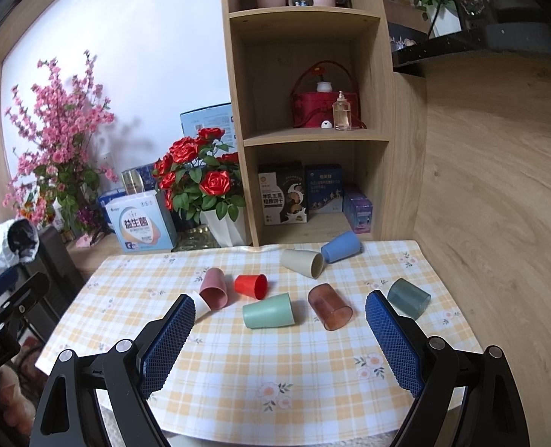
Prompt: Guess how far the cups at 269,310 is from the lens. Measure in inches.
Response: 18.0

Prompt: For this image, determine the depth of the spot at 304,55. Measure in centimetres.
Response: 74.6

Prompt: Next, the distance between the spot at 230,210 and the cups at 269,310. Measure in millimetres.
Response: 288

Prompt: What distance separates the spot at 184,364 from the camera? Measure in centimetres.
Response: 39.7

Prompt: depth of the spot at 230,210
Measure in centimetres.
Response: 61.7

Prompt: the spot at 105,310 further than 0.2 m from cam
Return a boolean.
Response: True

